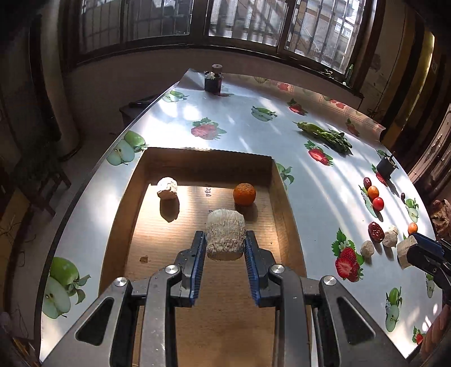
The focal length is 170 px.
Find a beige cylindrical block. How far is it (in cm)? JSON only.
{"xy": [226, 231], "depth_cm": 10.7}
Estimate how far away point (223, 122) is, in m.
0.381
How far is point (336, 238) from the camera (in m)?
0.227
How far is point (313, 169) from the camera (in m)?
0.322
